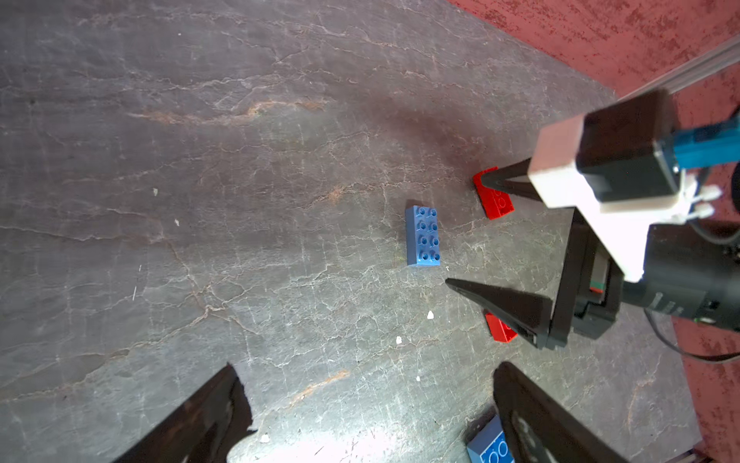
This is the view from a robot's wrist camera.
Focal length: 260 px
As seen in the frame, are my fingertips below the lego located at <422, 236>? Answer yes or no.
Yes.

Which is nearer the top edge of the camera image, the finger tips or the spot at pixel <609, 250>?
The spot at pixel <609, 250>.

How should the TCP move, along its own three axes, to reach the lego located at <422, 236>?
62 millimetres right; 50 millimetres down; 194 millimetres forward.

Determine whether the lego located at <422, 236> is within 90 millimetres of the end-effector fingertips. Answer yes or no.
No.

